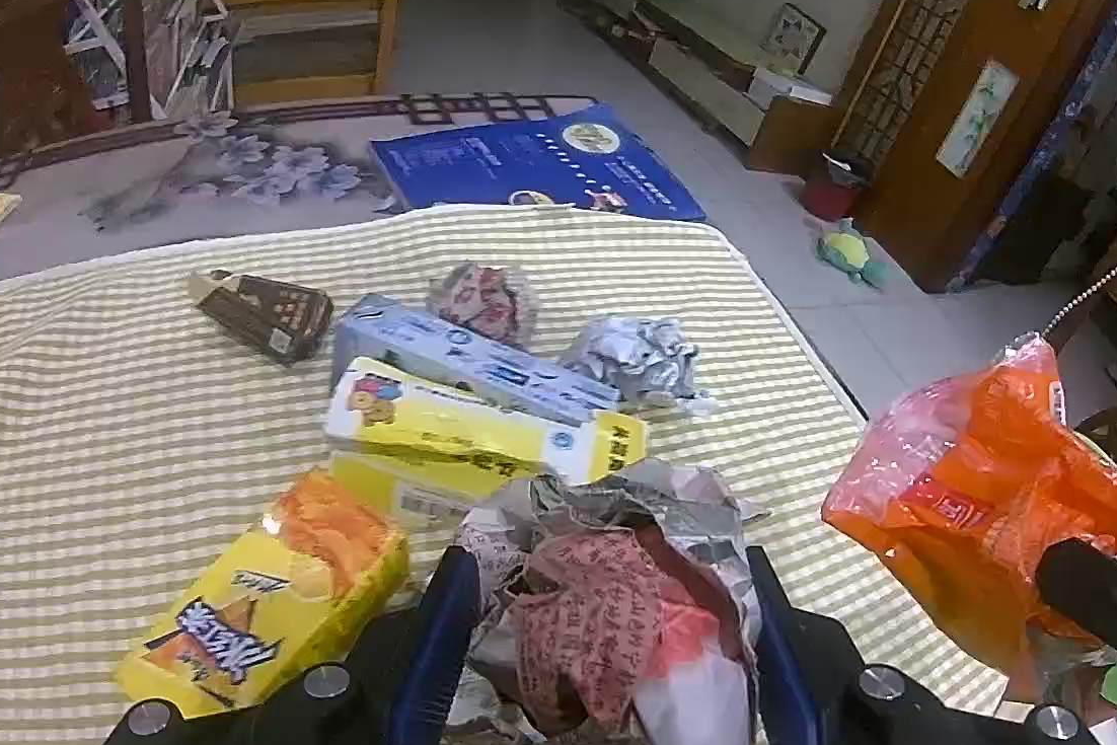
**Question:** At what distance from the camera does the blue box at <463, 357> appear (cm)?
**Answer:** About 29.5 cm

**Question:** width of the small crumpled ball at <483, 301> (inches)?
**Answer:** About 1.4 in

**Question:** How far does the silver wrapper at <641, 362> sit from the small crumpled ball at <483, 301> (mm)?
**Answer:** About 88 mm

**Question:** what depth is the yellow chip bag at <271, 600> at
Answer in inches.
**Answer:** About 8.0 in

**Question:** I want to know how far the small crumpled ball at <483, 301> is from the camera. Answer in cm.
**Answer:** About 30.8 cm

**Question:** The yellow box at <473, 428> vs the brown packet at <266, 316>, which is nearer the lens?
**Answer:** The yellow box

